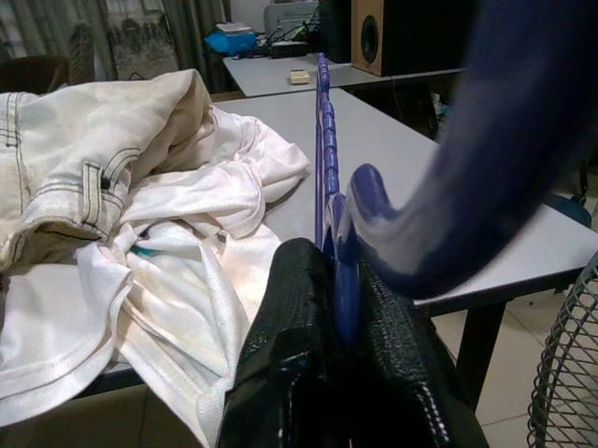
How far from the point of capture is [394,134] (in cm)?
57.0

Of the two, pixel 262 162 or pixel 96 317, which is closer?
pixel 96 317

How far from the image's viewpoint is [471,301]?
10.46 inches

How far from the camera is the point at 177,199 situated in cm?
30.8

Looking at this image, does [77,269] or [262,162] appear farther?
[262,162]

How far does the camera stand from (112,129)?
0.967 feet

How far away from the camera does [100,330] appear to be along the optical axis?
8.92 inches

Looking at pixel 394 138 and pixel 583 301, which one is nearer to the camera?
pixel 583 301

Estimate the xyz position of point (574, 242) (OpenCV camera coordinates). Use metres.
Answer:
(0.229, 0.018, 0.309)

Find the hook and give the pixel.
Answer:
(348, 245)

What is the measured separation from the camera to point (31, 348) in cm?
22.3

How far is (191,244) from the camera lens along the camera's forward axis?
0.267 m

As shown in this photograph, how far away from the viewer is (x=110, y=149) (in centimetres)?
28.8

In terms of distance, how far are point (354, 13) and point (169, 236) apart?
1.026 m

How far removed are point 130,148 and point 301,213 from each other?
0.543 feet

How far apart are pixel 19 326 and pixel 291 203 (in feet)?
0.819

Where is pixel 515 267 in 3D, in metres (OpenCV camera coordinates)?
(0.167, 0.036, 0.286)

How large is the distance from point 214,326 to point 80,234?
0.120m
